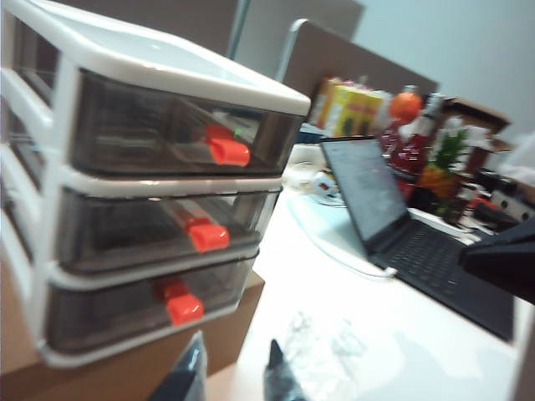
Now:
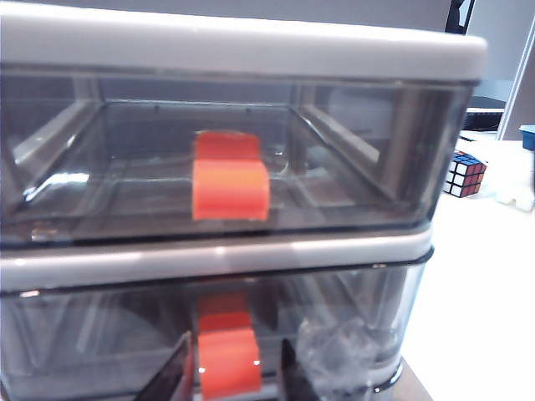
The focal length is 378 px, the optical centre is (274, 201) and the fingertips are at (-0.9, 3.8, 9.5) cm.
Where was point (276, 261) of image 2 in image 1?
[228, 188]
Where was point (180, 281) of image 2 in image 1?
[179, 197]
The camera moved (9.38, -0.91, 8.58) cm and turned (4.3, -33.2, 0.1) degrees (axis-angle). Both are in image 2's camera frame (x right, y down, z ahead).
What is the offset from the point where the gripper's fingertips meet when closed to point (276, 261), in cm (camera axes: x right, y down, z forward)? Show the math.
Match in image 1: (228, 188)
Lens distortion: small
Without the rotation = (228, 188) rotated by (-4.3, 33.2, -0.1) degrees = (461, 217)
Disparity in x = 461 − 276 = 185 px
Pixels from centre = 461 − 274 = 187 px
Depth = (focal length × move right − pixels from centre × move ahead) ÷ disparity = (378 × 9.38 − 187 × 8.58) ÷ 185 = (3545.64 − 1604.46) ÷ 185 = 1941.18 ÷ 185 = 10.5 cm
Right of the camera = (x − centre x) × depth ÷ focal length = (276 − 274) × 10.5 ÷ 378 = 0.1 cm
Down from the camera = (y − centre y) × depth ÷ focal length = (261 − 201) × 10.5 ÷ 378 = 1.7 cm
Offset = (right, down, depth) − fingertips = (0.1, 1.7, 10.5) − (-0.9, 3.8, 9.5) = (1.0, -2.1, 1.0) cm
Between the fingers? no
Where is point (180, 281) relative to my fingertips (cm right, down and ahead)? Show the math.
Match in image 1: (179, 197)
Lens distortion: small
Without the rotation = (179, 197) rotated by (-4.3, 33.2, -0.1) degrees = (405, 226)
Disparity in x = 405 − 180 = 225 px
Pixels from centre = 405 − 274 = 131 px
Depth = (focal length × move right − pixels from centre × move ahead) ÷ disparity = (378 × 9.38 − 131 × 8.58) ÷ 225 = (3545.64 − 1123.98) ÷ 225 = 2421.66 ÷ 225 = 10.8 cm
Right of the camera = (x − centre x) × depth ÷ focal length = (180 − 274) × 10.8 ÷ 378 = -2.7 cm
Down from the camera = (y − centre y) × depth ÷ focal length = (281 − 201) × 10.8 ÷ 378 = 2.3 cm
Offset = (right, down, depth) − fingertips = (-2.7, 2.3, 10.8) − (-0.9, 3.8, 9.5) = (-1.8, -1.5, 1.3) cm
Between the fingers? no
